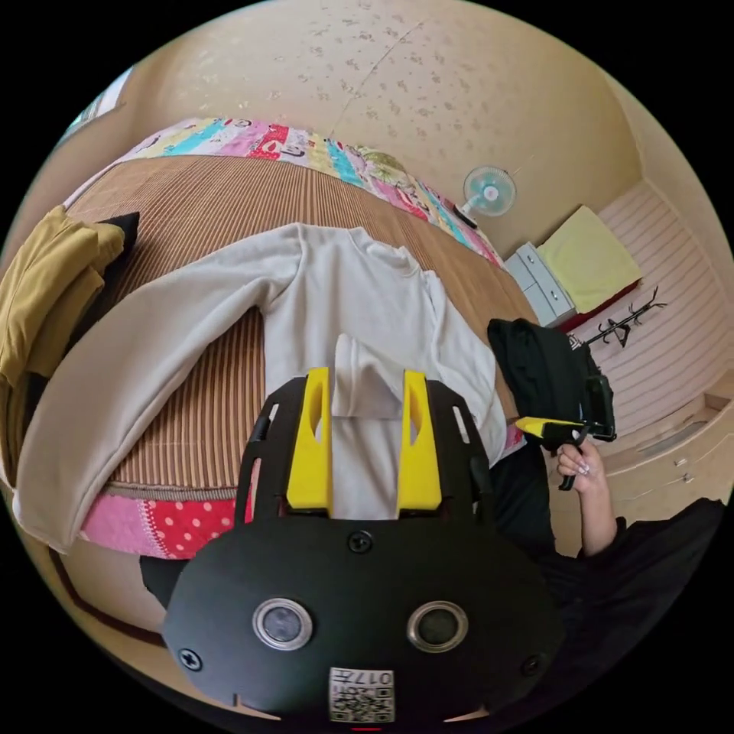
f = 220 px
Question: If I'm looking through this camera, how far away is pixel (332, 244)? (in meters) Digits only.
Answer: 0.357

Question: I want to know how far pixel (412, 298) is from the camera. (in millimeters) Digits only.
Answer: 436

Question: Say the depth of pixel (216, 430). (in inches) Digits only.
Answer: 7.1

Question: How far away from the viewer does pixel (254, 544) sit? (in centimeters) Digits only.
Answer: 4.3

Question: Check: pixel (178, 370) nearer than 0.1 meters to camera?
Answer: No.

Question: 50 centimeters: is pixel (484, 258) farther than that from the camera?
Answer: Yes.

